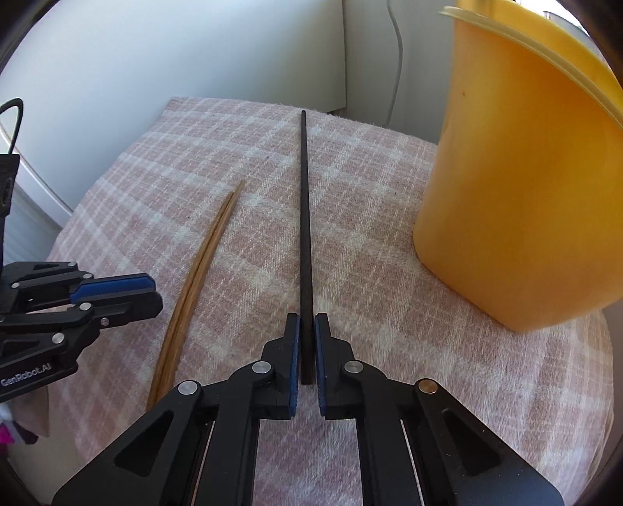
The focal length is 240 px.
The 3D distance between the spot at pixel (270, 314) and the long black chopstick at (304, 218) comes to 6.5 cm.
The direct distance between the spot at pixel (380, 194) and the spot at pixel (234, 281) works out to 11.6 cm.
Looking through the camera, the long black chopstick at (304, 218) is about 15.5 cm away.
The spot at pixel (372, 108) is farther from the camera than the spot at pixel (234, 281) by 23.6 cm.
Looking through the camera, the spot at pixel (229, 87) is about 31.2 cm away.
